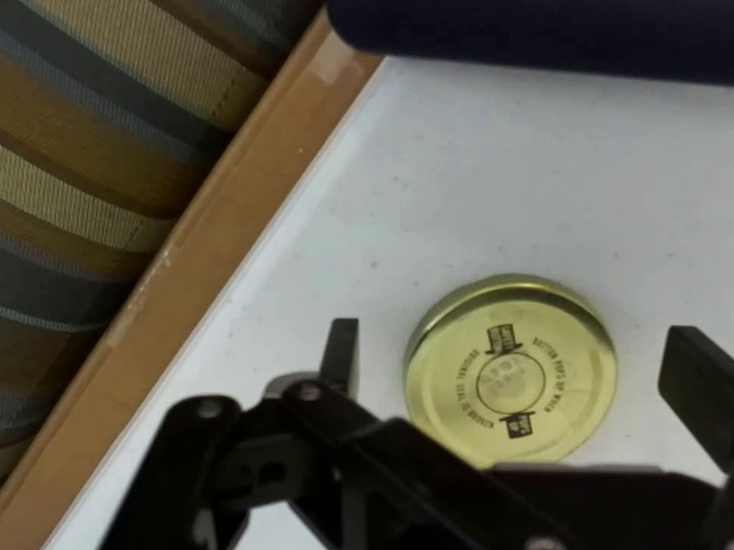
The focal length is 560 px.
From where the picture was taken, the lid at (511, 374) is about 17 cm away.
Point (14, 385) sits 24 cm from the camera.
From where the picture was taken, point (592, 241) is about 16 cm away.
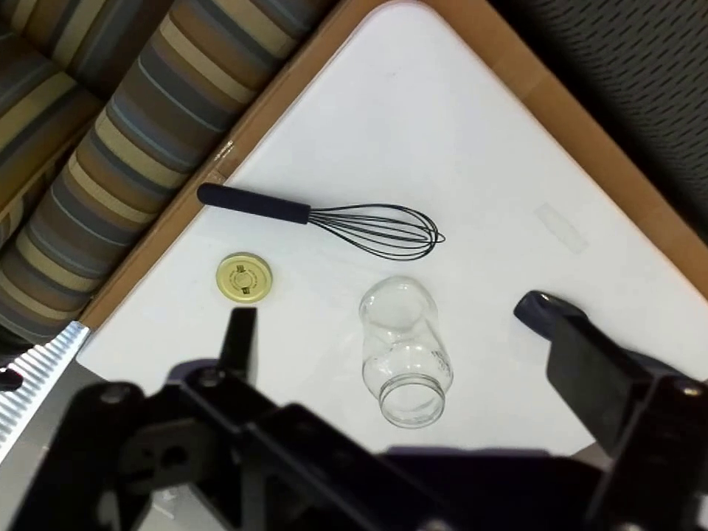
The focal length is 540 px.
From where the picture was taken, the jar at (410, 362) is about 51 cm away.
Point (63, 57) sits 74 cm from the camera.
From where the picture was taken, point (445, 334) is about 69 cm away.
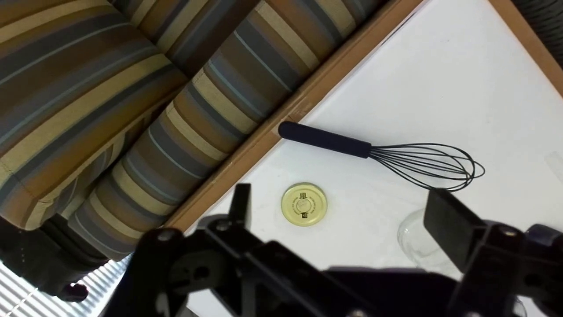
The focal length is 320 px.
From where the picture was taken, the jar at (413, 240) is about 47 cm away.
Point (384, 53) sits 41 cm from the camera.
From where the picture was taken, point (290, 95) is about 50 cm away.
